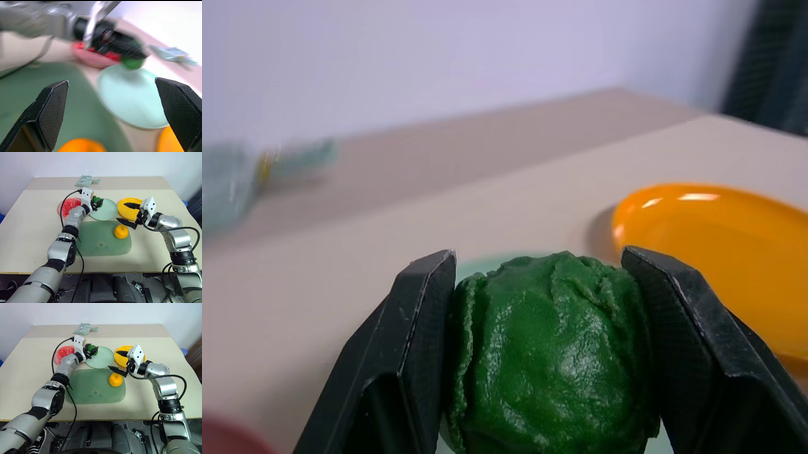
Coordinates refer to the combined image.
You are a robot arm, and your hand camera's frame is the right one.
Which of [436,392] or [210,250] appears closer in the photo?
[436,392]

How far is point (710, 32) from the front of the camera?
0.845 metres

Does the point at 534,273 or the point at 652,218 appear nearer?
the point at 534,273

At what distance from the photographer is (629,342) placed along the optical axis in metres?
0.075

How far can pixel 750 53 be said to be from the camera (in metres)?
0.988

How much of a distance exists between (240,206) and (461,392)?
0.293 meters

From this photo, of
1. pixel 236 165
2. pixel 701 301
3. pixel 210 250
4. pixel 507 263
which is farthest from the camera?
pixel 236 165

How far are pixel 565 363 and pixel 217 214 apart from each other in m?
0.307

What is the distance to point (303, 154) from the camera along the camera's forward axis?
35.3 cm

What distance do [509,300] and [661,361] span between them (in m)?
0.032

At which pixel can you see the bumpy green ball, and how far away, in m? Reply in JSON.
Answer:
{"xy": [552, 355], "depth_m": 0.070}

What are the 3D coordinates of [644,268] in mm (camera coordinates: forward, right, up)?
(83, 31, -9)

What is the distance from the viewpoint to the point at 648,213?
0.320m

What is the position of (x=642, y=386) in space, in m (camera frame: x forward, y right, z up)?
(0.073, 0.027, -0.031)

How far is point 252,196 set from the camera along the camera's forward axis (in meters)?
0.295

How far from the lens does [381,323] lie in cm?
6.5

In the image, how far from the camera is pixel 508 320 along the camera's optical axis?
0.075m

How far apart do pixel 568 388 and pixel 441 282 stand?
0.034 metres
